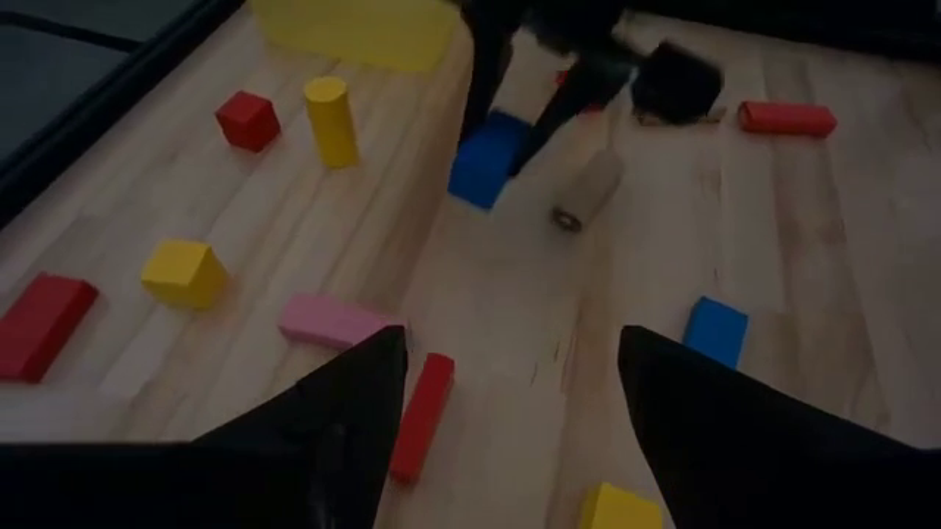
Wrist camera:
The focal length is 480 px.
1. If this photo is mirrored horizontally, which side of the red bar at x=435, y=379 will the small yellow cube at x=184, y=276 be on, left or right?
right
2. If a robot asked for the rightmost of the small blue cube at x=488, y=149 and the small yellow cube at x=184, y=276 picked the small blue cube at x=488, y=149, did it make a mistake?
no
3. Ranking the objects by how close they appear to the image's bottom edge, closest first, does the small yellow cube at x=184, y=276 rank above the small blue cube at x=488, y=149?
yes
